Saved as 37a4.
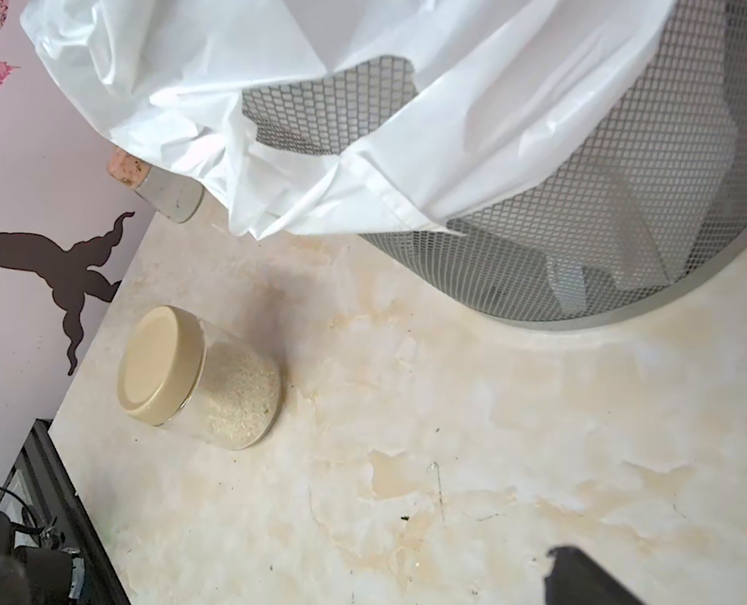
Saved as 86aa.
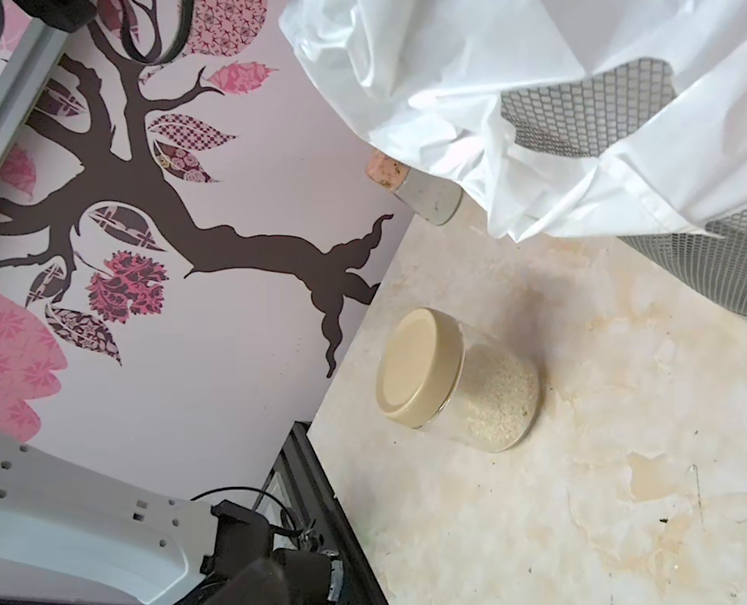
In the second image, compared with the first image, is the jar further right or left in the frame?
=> right
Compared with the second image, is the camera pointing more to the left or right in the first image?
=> right
